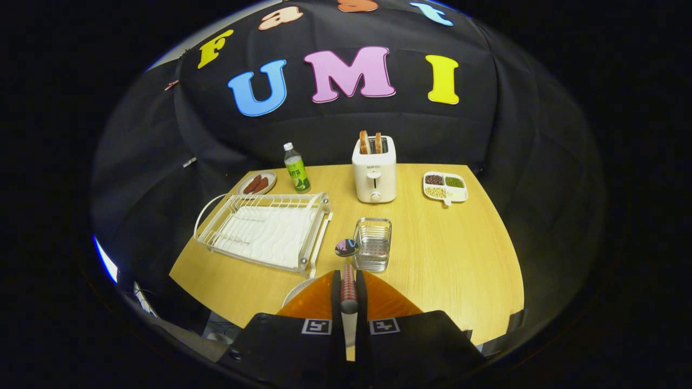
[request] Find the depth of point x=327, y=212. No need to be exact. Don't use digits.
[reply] Twenty inches
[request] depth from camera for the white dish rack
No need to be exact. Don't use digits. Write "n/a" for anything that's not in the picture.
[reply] Twenty inches
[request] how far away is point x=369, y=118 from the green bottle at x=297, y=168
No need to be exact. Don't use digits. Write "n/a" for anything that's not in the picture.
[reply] Fifteen inches
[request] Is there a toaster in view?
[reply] Yes
